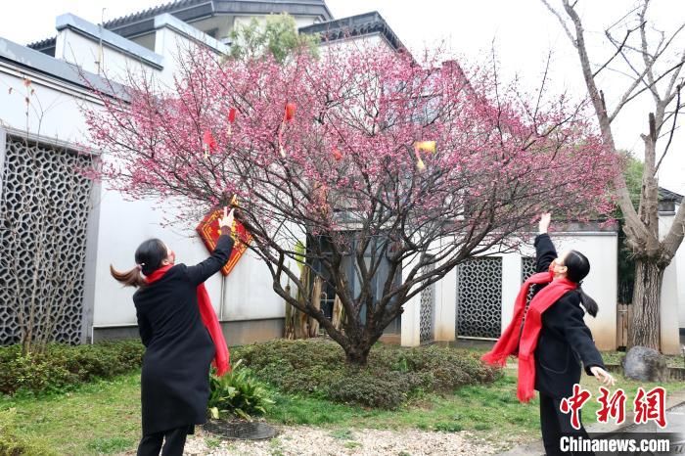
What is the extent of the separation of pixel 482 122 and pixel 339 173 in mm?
1682

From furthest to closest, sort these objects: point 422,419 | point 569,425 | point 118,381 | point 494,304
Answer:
point 494,304 > point 118,381 > point 422,419 > point 569,425

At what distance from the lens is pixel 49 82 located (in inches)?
280

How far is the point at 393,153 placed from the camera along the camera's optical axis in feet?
18.7

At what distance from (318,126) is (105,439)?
149 inches

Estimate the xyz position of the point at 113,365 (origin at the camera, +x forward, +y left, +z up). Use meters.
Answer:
(6.73, 2.74, -1.64)

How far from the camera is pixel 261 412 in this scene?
17.7ft

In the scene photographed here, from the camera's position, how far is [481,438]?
5.14 meters

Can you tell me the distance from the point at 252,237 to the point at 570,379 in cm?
393

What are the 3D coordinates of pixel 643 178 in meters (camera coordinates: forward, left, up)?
(10.05, -5.37, 0.88)

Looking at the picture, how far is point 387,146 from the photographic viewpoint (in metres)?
5.71

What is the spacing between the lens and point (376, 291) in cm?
1181

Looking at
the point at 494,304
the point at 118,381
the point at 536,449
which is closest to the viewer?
the point at 536,449

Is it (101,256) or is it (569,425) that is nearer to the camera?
(569,425)

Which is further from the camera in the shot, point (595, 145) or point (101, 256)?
point (101, 256)

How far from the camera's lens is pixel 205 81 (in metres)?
6.43

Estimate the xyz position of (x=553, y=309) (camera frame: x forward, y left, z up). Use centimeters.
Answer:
(343, -128, -50)

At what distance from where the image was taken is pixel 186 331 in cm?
318

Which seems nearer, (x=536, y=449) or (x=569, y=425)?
(x=569, y=425)

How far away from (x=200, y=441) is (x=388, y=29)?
9963 mm

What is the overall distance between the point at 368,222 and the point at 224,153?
176 centimetres

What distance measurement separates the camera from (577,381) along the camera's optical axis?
3453mm

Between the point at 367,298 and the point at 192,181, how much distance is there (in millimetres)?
2584
